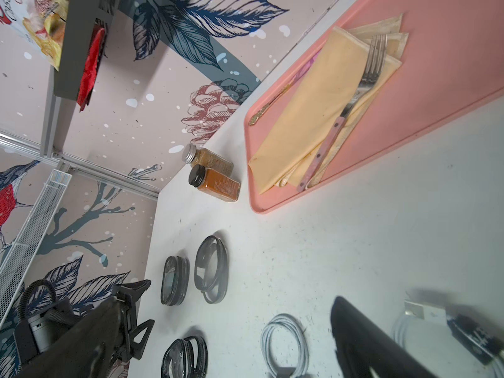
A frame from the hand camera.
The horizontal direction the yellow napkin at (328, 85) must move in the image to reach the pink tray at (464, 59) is right.
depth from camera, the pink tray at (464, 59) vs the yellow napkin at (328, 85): closer
